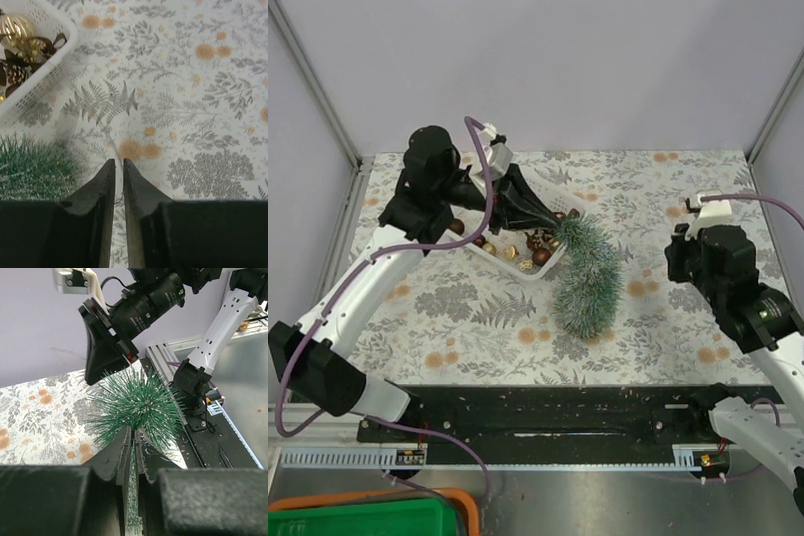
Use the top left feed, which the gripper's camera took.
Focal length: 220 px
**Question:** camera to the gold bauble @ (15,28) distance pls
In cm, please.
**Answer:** 40.4

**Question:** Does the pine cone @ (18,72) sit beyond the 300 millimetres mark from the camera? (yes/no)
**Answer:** yes

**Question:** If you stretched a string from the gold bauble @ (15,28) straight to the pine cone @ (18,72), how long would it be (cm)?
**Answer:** 8.3

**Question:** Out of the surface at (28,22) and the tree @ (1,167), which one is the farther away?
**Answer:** surface at (28,22)

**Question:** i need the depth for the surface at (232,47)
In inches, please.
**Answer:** 18.6

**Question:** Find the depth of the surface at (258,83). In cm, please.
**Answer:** 45.0

